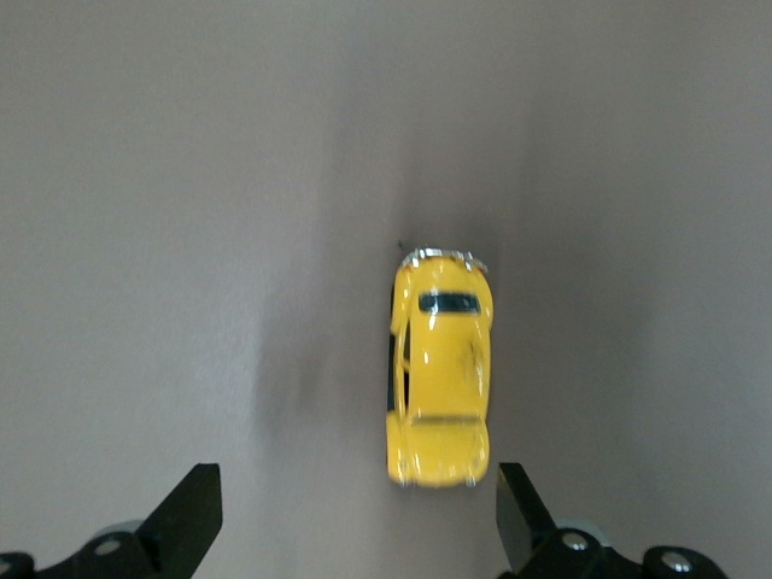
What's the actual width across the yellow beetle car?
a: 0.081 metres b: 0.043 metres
b
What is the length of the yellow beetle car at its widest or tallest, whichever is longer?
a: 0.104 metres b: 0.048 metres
a
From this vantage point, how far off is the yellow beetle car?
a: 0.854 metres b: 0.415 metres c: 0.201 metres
c
